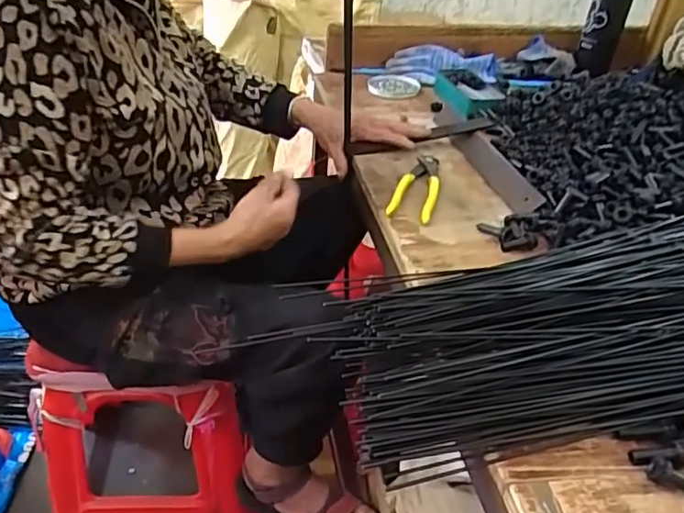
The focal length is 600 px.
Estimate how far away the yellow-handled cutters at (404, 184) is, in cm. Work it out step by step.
Opposite edges: (436, 159), (387, 216)
Actual size ≈ 9.8 cm
Apparent size = √((436 - 387)² + (216 - 159)²) = 75 px
Depth = focal length · actual size / apparent size = 600 · 9.8 / 75 = 78.4 cm
